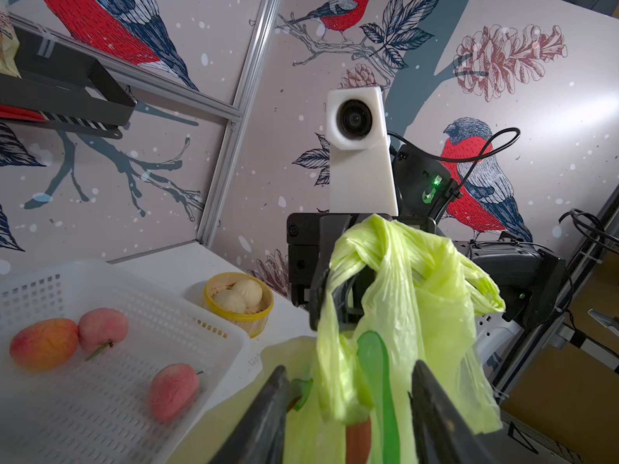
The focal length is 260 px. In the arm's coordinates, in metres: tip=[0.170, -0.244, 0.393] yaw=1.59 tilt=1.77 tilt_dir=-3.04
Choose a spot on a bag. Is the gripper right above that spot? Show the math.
Bag: at (409, 305)
Spot straight below the gripper: (346, 374)
Error right in the picture: about 0.019 m
Error up in the picture: about 0.021 m
Picture right, in the arm's axes = (cos(yaw), sin(yaw)) = (cos(1.59), sin(1.59)) = (-0.019, 1.000)
Picture up, in the arm's axes = (-sin(yaw), cos(yaw)) = (-1.000, -0.019)
Move = error right * picture right + error up * picture up = 0.019 * (-0.019, 1.000) + 0.021 * (-1.000, -0.019) = (-0.021, 0.019) m
Goal = tip + move = (0.170, -0.244) + (-0.021, 0.019) = (0.149, -0.225) m
Length of the move = sqrt((-0.021)^2 + 0.019^2) = 0.028 m
Lined up (within 0.02 m)? 0.028 >= 0.02, so no
